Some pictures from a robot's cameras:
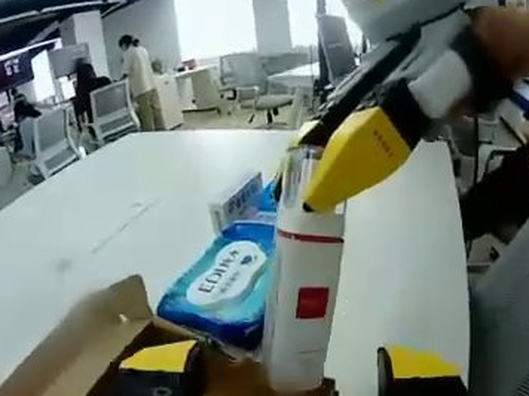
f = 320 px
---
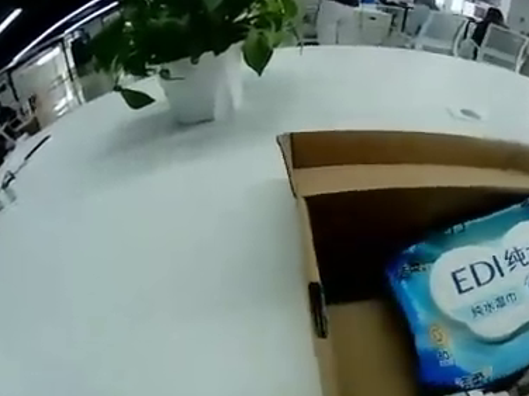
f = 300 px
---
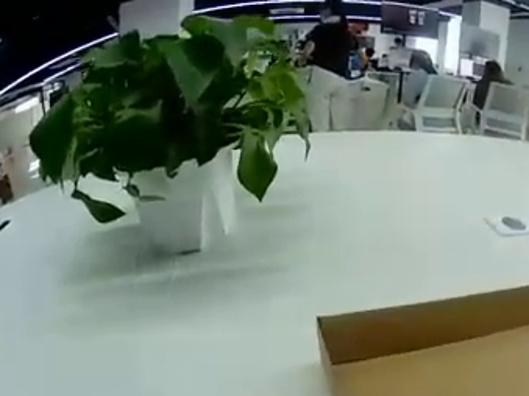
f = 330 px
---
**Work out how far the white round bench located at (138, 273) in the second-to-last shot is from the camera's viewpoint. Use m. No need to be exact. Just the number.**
0.3

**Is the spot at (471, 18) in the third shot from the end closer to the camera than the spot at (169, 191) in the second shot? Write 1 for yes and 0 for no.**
1

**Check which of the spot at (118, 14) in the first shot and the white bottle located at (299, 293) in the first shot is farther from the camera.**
spot at (118, 14) in the first shot

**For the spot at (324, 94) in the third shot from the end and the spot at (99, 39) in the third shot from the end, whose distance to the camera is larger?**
spot at (99, 39) in the third shot from the end

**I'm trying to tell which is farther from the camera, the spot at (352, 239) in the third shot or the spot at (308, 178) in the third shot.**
spot at (308, 178) in the third shot

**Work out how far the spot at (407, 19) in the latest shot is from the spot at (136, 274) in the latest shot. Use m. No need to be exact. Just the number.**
3.2

